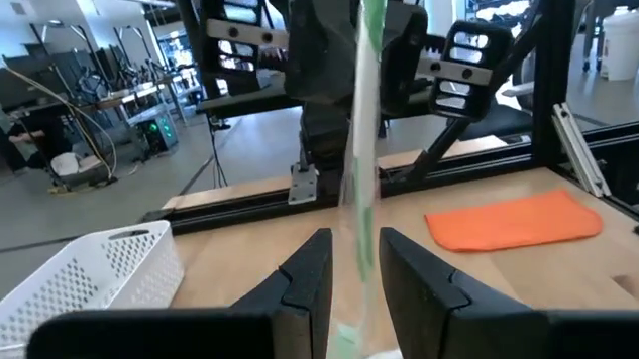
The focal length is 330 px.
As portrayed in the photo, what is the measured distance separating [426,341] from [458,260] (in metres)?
0.36

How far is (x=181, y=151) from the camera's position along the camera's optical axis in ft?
14.39

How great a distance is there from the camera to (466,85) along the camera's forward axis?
0.21 m

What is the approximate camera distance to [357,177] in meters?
0.13

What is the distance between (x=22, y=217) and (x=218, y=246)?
13.363ft

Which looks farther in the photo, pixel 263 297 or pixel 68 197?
pixel 68 197

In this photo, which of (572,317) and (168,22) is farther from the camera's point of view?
(168,22)

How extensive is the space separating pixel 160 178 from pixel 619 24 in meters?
4.89

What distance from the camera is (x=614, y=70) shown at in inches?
128.11

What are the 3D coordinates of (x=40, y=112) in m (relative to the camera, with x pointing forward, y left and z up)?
(3.755, 3.192, 0.770)

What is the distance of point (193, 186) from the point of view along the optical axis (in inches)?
123.22

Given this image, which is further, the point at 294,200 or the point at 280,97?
the point at 280,97

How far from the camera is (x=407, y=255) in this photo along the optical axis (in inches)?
3.21

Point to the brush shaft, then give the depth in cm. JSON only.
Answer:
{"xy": [358, 169], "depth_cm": 12.8}

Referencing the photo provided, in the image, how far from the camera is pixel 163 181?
11.430 ft

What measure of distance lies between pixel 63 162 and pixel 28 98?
0.80 m

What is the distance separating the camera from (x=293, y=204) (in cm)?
56.7

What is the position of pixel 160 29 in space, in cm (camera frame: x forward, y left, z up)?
(484.3, 235.8, 222.0)
